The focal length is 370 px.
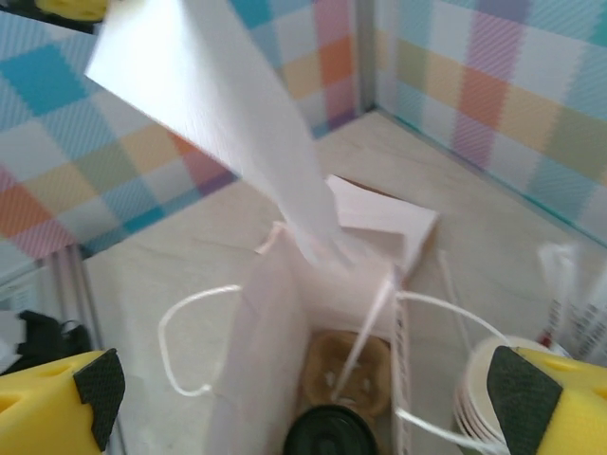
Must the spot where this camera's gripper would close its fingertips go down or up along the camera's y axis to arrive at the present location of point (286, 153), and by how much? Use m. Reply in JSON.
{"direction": "up", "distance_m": 0.082}

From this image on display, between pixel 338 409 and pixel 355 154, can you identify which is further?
pixel 355 154

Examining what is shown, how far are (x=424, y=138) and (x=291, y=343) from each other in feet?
1.851

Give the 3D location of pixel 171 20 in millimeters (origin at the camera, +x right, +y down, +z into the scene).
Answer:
(-62, -101, 178)

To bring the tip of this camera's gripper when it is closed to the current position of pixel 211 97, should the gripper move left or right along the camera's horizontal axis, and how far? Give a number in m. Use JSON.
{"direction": "left", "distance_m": 0.046}

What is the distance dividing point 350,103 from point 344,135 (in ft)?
0.421

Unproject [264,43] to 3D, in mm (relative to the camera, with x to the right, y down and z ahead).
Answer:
(-66, -352, 703)

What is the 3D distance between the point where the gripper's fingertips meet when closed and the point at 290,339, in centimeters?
33.6

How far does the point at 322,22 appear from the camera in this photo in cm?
74.0

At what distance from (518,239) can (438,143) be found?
0.281 meters

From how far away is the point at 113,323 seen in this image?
0.608 metres

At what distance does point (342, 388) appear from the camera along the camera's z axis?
47.3 cm

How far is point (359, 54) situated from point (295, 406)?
72.1 cm

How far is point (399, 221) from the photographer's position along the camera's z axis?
56.8 cm

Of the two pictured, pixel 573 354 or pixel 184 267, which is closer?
pixel 573 354

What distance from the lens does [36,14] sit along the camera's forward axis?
0.198m

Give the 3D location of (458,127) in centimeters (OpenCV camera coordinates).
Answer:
(30.8, -19.6, 71.5)

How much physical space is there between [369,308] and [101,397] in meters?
0.351

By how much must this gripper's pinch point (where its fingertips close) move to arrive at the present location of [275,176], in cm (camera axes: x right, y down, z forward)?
(-1.5, -6.6, 12.8)

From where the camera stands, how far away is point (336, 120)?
923mm

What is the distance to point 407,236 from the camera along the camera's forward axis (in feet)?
1.798

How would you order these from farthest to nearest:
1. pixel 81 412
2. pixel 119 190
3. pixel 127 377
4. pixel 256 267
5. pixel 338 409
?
pixel 119 190 → pixel 127 377 → pixel 338 409 → pixel 256 267 → pixel 81 412

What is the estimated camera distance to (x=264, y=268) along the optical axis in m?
0.322

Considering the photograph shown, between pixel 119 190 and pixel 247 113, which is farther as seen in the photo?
pixel 119 190

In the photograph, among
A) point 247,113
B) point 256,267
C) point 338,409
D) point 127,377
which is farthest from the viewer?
point 127,377

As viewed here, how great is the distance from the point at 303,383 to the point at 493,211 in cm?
42.6

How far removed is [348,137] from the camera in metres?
0.825
